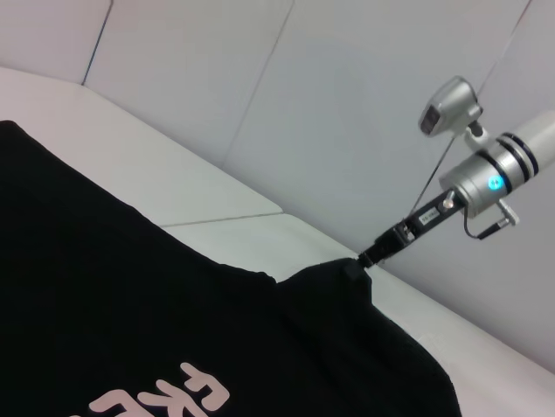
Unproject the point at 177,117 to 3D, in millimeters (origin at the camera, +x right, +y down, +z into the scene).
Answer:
(-198, -181, 1059)

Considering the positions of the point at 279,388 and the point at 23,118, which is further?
the point at 23,118

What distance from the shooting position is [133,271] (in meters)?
0.51

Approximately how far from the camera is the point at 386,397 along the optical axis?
0.50 metres

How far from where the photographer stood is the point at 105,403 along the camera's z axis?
34.0cm

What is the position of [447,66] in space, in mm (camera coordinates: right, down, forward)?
(264, -222, 840)

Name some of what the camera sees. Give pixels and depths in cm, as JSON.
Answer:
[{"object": "shirt", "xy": [129, 312], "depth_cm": 44.5}, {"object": "white wall", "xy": [305, 103], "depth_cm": 94.4}]

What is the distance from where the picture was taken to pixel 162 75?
3.484 ft

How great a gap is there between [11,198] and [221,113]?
536mm

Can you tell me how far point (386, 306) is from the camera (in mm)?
742

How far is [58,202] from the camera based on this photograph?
573 mm

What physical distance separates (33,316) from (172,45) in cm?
76.7

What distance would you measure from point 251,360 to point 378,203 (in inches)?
19.94

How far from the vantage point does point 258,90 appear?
3.213ft

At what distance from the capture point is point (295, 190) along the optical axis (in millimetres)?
968

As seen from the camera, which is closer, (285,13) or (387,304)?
(387,304)

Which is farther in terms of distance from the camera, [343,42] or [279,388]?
[343,42]

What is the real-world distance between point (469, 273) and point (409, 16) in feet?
1.38
